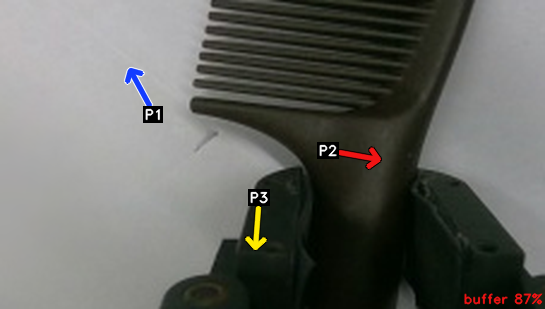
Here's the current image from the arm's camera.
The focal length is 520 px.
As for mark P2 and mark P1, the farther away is mark P1.
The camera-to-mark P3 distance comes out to 2.8 inches.
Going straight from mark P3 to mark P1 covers 2.2 inches.
